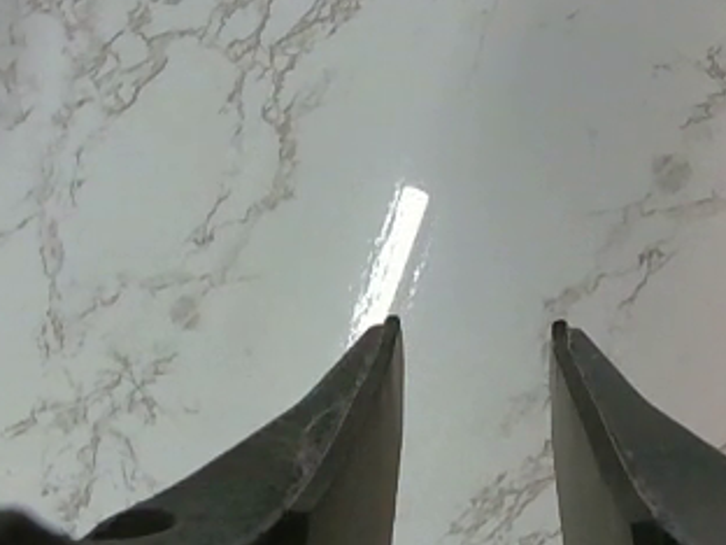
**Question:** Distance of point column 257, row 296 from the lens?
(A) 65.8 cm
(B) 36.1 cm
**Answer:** B

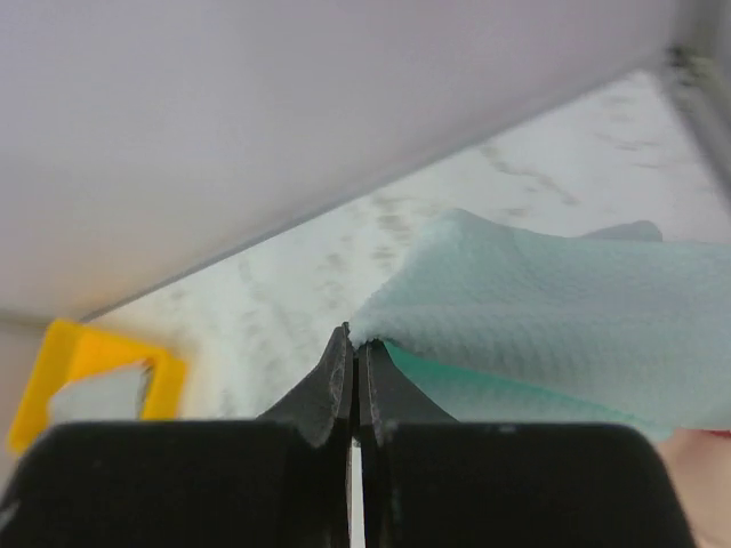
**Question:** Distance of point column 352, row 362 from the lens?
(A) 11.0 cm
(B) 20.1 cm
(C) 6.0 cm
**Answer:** A

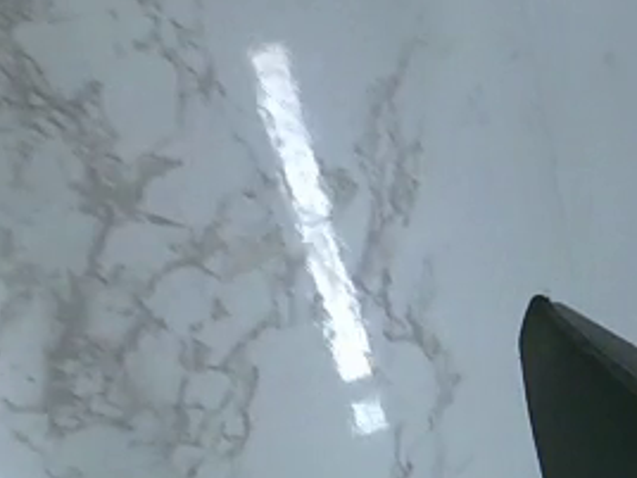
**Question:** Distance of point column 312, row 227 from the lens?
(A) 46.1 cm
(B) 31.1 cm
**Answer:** B

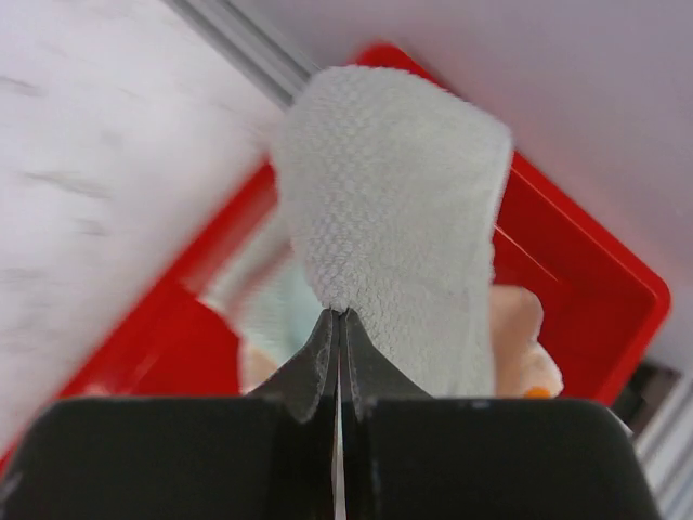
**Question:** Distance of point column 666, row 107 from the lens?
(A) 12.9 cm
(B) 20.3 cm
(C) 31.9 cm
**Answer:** B

